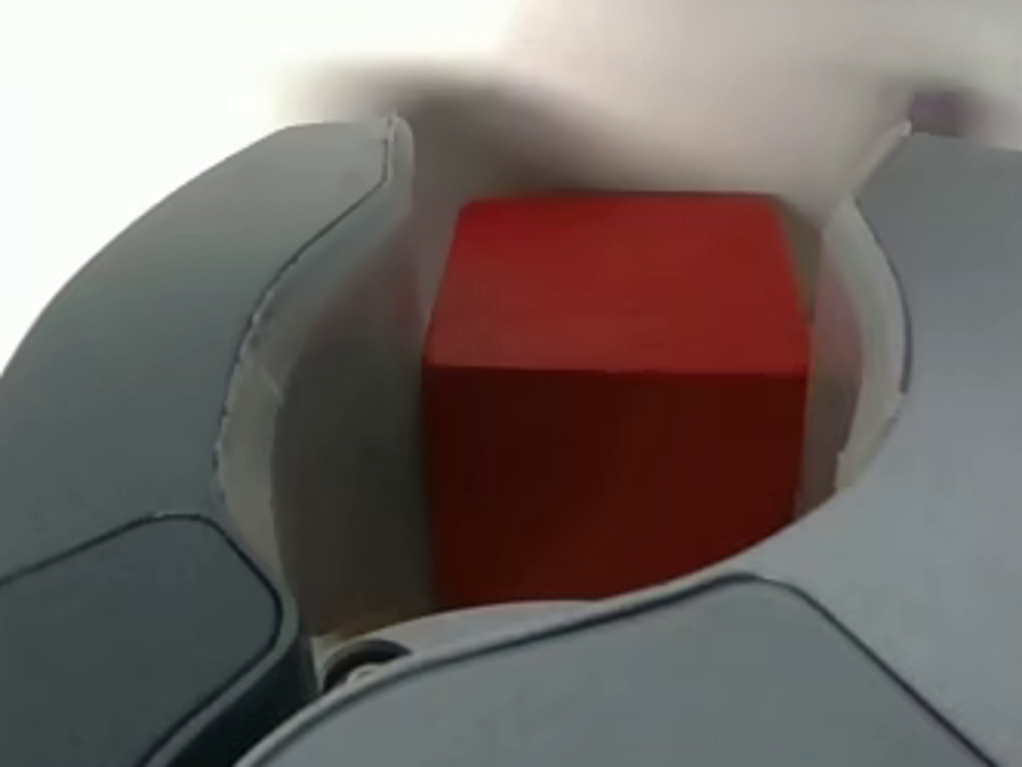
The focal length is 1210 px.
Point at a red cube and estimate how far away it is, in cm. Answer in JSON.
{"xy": [617, 349], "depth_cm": 12.2}
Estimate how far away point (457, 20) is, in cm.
15.4
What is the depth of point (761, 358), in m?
0.119
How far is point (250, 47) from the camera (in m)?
0.161
